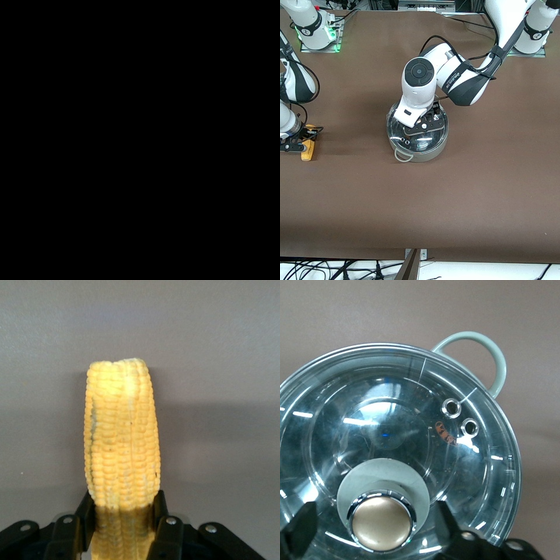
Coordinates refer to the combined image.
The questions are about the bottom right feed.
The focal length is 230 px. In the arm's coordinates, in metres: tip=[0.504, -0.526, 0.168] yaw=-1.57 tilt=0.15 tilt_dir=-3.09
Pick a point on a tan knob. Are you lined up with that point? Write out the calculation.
Tan knob: pixel (381, 521)
Where the gripper would land: (376, 507)
Offset right in the image: about 0.005 m
Offset up in the image: about 0.005 m, after correcting for the viewing angle (in raw pixels, the point is below the landing spot)
Image right, in the arm's axes = (cos(yaw), sin(yaw)) = (cos(-1.57), sin(-1.57)) = (0.001, -1.000)
Image up, in the arm's axes = (-sin(yaw), cos(yaw)) = (1.000, 0.001)
Move = offset right * image right + offset up * image up = 0.005 * (0.001, -1.000) + 0.005 * (1.000, 0.001) = (0.005, -0.005) m
New position = tip + move = (0.504, -0.526) + (0.005, -0.005) = (0.509, -0.531) m
Length of the move = sqrt(0.005^2 + (-0.005)^2) = 0.007 m
Lined up (within 0.02 m)? 0.007 < 0.02, so yes
